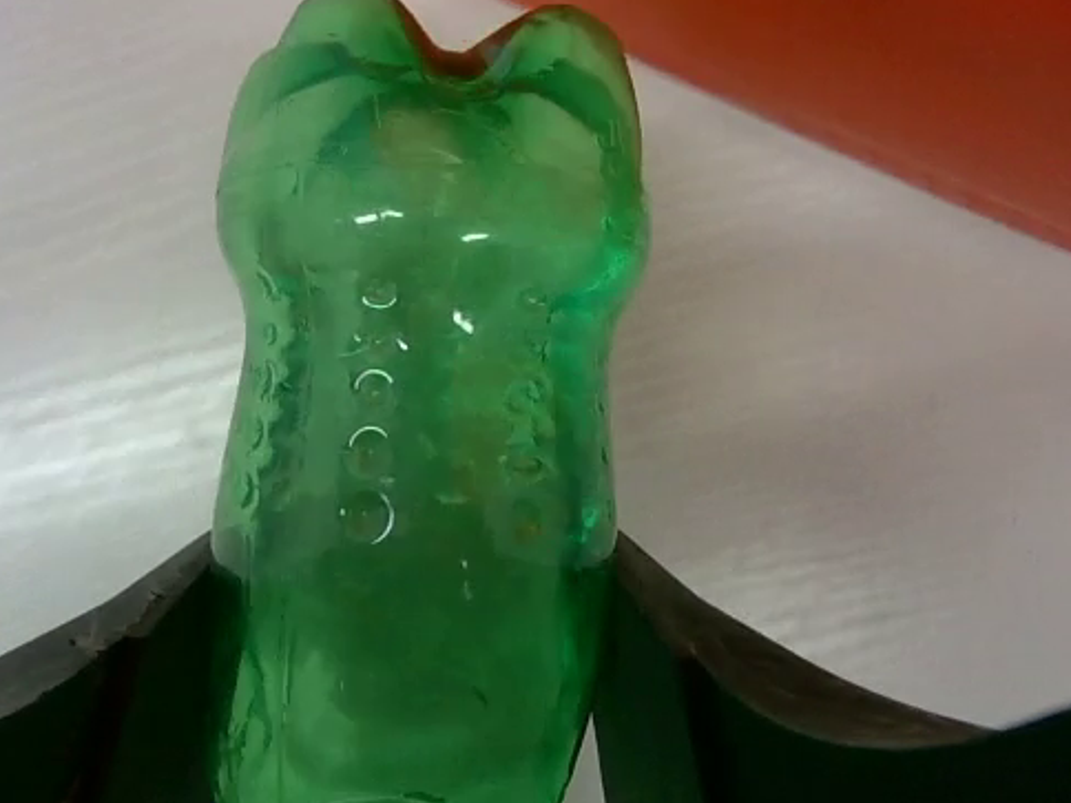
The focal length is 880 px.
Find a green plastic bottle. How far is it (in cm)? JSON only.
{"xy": [432, 217], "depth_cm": 10.6}
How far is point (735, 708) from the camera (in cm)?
7.4
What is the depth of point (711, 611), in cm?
10.5
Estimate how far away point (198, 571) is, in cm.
12.1
